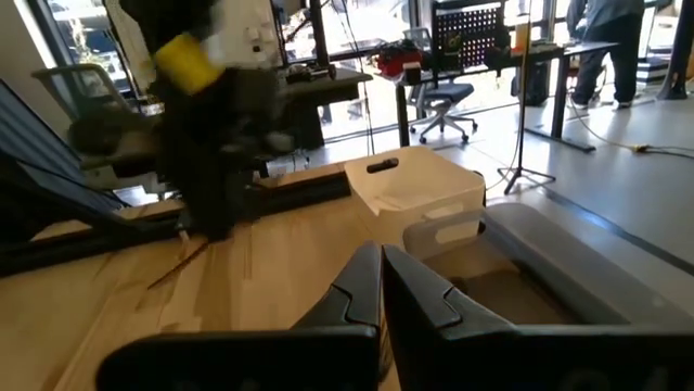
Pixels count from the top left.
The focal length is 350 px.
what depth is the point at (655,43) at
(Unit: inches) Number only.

150.0

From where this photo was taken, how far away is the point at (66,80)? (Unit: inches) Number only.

69.3

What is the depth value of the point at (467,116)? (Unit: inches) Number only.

137.0

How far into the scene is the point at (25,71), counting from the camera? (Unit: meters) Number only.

2.566

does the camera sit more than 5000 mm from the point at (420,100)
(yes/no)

no

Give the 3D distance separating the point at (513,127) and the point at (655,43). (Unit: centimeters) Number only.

203.3

